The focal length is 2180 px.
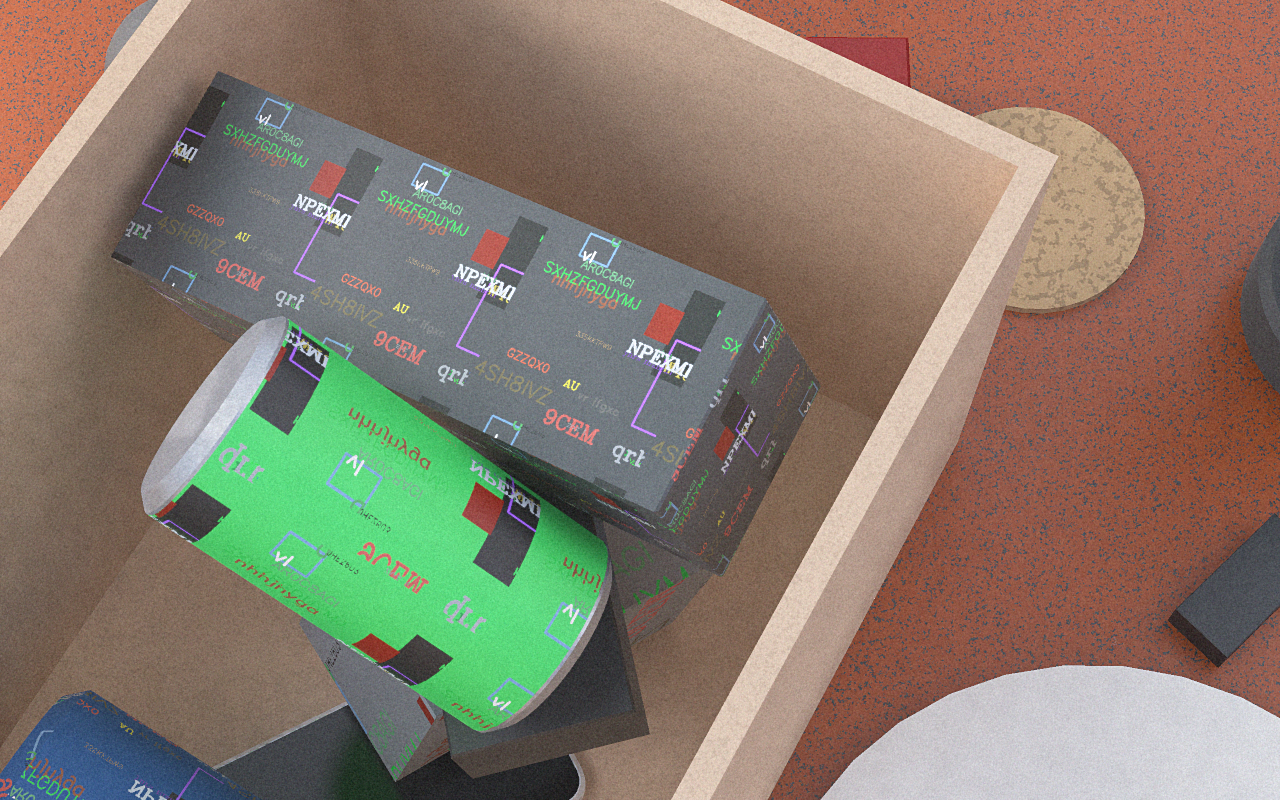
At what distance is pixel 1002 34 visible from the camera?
2.990 feet

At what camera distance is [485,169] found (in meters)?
0.825

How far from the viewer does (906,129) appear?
64.9 cm

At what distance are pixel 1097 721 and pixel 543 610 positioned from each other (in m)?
0.269

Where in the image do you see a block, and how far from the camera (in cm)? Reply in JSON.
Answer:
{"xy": [1234, 597], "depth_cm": 79.9}

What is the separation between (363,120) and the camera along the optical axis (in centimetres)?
83.0

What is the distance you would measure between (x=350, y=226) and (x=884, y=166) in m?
0.165

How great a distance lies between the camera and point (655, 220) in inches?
31.03

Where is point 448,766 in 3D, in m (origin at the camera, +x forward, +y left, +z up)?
(0.777, 0.068, -0.130)

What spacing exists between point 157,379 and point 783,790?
0.266 meters

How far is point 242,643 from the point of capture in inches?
31.66

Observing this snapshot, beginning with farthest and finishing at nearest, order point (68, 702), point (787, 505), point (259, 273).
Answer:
point (787, 505)
point (68, 702)
point (259, 273)

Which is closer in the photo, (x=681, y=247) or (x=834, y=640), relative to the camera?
(x=834, y=640)

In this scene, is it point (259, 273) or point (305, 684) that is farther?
point (305, 684)

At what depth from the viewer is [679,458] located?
59.3 cm

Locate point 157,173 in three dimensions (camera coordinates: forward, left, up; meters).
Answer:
(0.691, 0.153, 0.072)

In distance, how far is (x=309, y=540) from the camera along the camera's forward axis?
0.584 meters

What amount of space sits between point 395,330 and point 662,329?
0.263ft
